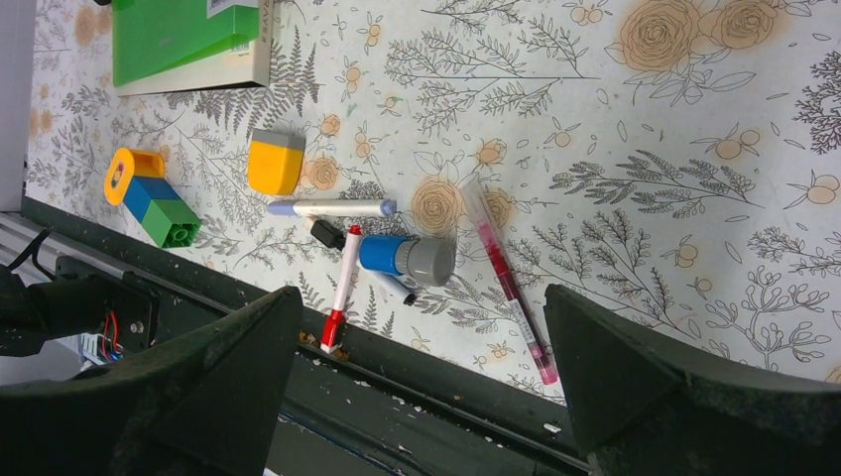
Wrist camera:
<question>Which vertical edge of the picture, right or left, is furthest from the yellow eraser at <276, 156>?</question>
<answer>right</answer>
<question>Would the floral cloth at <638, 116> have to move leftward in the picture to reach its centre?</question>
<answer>yes</answer>
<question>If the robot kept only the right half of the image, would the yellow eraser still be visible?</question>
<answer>no</answer>
